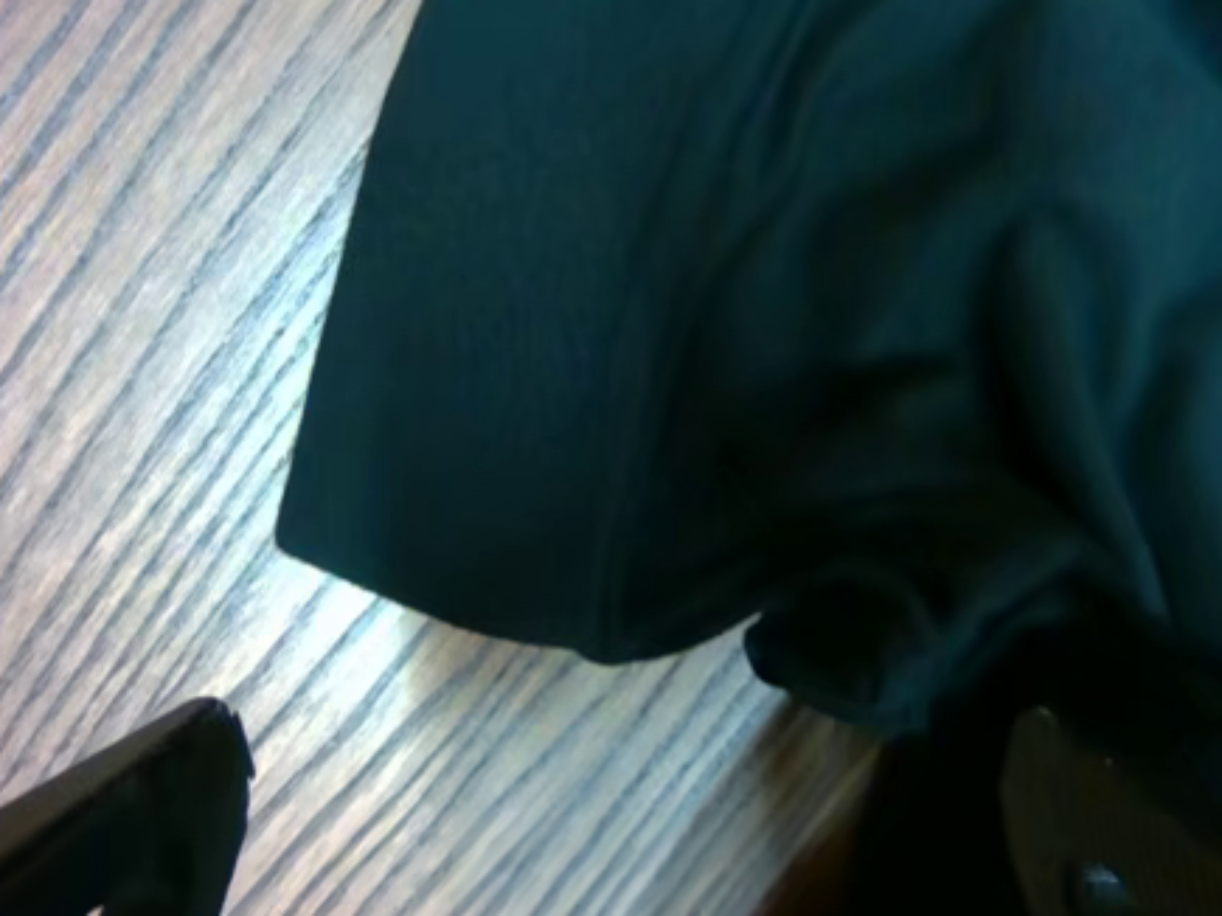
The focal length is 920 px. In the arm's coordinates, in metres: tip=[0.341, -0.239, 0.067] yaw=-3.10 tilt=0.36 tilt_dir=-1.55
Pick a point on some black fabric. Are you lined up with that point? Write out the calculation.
Black fabric: at (934, 296)
Where the gripper would land: (621, 581)
Error right in the picture ≈ 0.056 m
Error up in the picture ≈ 0.053 m
Picture right, in the arm's axes = (cos(yaw), sin(yaw)) = (cos(-3.10), sin(-3.10)) = (-0.999, -0.042)
Picture up, in the arm's axes = (-sin(yaw), cos(yaw)) = (0.042, -0.999)
Move = error right × picture right + error up × picture up = 0.056 × (-0.999, -0.042) + 0.053 × (0.042, -0.999) = (-0.054, -0.055) m
New position = tip + move = (0.341, -0.239) + (-0.054, -0.055) = (0.287, -0.294) m
Length of the move = √((-0.054)² + (-0.055)²) = 0.077 m
Lined up (within 0.02 m)? 0.077 ≥ 0.02, so no
